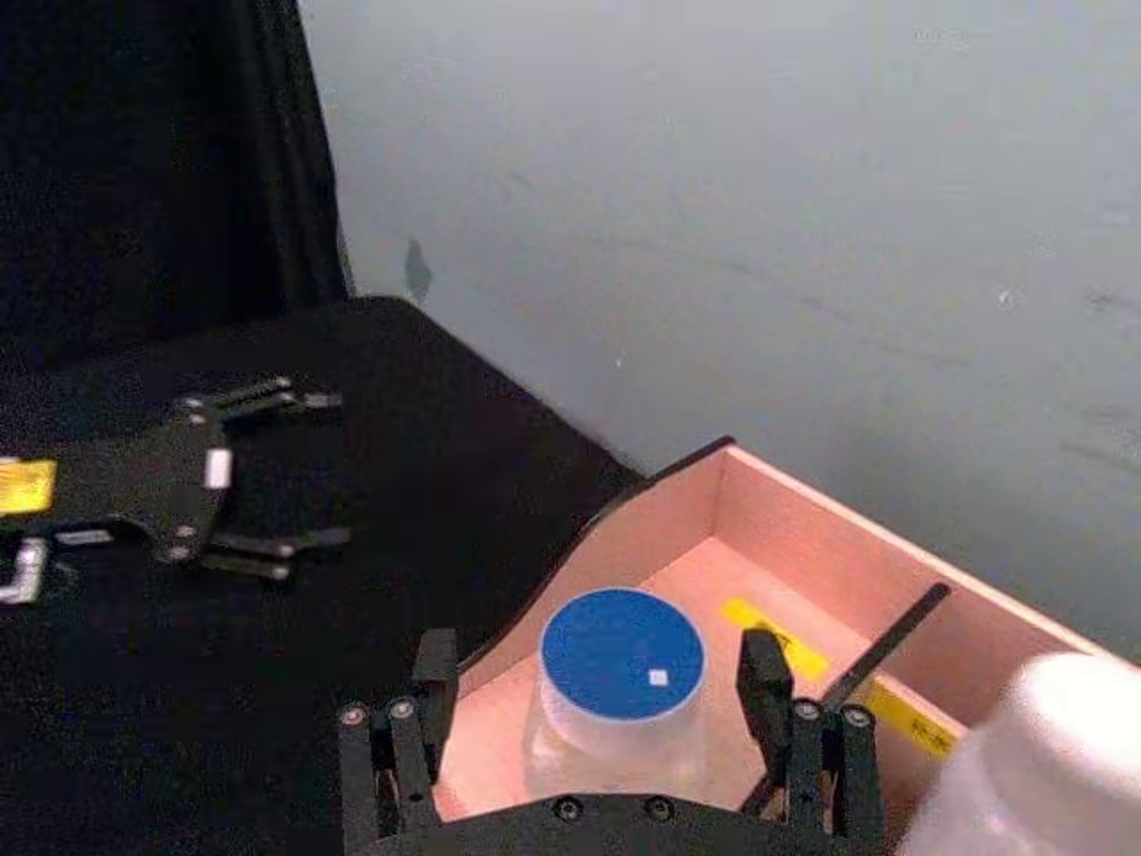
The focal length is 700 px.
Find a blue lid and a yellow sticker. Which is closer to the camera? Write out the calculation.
Blue lid: pixel (624, 655), depth ≈ 21.0 cm
Yellow sticker: pixel (806, 660), depth ≈ 28.8 cm
Depths: 21.0 < 28.8
Closer: blue lid
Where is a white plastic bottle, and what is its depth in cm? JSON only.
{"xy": [1043, 780], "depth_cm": 14.6}
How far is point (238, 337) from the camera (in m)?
0.730
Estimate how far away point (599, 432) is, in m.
0.573
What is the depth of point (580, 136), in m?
0.467
